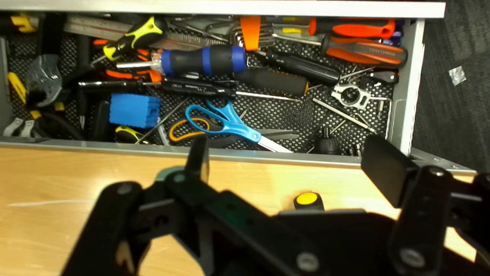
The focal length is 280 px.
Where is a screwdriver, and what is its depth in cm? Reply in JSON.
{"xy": [218, 59], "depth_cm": 36.8}
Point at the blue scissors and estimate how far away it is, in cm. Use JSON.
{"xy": [235, 127], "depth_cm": 40.8}
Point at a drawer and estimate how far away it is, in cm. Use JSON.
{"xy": [400, 117], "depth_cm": 38.8}
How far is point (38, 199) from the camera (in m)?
0.343
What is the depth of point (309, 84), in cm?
40.9
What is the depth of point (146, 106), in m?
0.397
